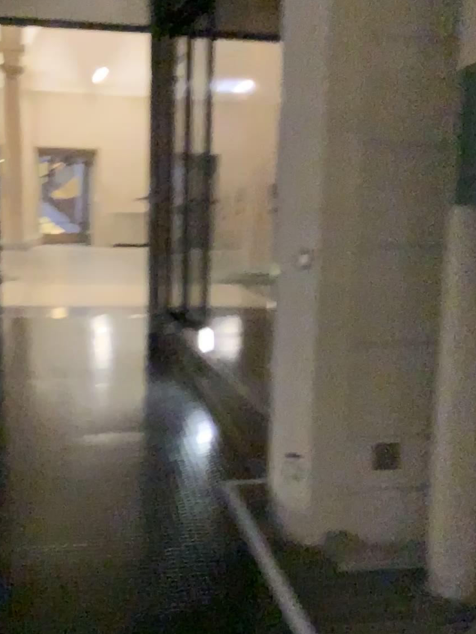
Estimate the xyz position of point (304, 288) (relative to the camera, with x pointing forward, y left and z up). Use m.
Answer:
(3.61, -0.27, 0.11)

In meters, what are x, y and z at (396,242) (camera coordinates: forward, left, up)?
(3.62, -0.64, 0.30)

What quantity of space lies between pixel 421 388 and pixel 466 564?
757 millimetres

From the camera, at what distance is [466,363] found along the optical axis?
2962 mm

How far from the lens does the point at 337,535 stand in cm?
368

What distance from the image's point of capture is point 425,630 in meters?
2.92

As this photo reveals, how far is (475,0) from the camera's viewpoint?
3537mm

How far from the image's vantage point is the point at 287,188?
364cm

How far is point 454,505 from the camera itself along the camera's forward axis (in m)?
3.10

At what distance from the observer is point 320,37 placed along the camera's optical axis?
3.51 metres

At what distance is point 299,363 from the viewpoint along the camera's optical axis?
3.65 meters

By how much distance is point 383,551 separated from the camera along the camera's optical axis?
3755 mm

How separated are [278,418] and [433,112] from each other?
1371 mm

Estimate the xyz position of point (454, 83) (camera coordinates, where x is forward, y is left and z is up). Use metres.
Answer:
(3.20, -0.77, 0.82)
